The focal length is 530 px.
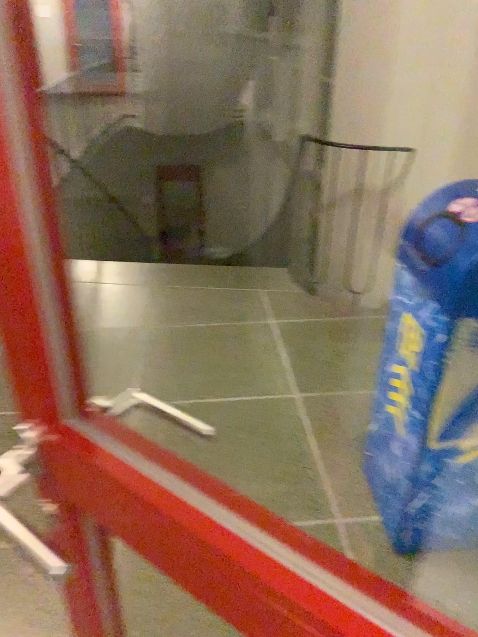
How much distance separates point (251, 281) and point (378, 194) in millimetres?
966

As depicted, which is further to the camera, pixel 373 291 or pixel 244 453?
pixel 373 291

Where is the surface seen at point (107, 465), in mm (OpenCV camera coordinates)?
(-122, 143, 493)

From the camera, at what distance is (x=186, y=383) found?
245cm

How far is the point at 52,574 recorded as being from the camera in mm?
774

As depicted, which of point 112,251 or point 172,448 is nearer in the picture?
point 172,448

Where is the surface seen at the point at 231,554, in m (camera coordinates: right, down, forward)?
(-0.01, 0.19, 0.42)

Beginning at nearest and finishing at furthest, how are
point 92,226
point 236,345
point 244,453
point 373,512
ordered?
1. point 373,512
2. point 244,453
3. point 236,345
4. point 92,226

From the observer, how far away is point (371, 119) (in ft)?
11.5

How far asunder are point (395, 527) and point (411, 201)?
1.86 meters

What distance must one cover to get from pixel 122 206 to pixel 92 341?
2224 mm

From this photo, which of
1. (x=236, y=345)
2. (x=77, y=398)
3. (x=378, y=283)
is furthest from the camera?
(x=378, y=283)

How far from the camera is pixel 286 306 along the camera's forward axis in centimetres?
314

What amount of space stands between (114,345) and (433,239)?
1.80m

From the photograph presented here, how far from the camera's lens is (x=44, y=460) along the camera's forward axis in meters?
0.56

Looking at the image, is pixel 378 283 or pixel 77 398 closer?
pixel 77 398

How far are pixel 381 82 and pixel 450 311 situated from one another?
8.10ft

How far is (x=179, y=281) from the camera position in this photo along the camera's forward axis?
3.47 meters

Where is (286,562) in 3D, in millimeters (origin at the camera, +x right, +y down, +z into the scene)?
(38, 196, 415)

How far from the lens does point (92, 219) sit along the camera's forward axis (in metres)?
4.42

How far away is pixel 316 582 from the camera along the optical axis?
1.29 feet

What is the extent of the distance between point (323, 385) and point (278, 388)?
22 cm

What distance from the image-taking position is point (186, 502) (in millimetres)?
468
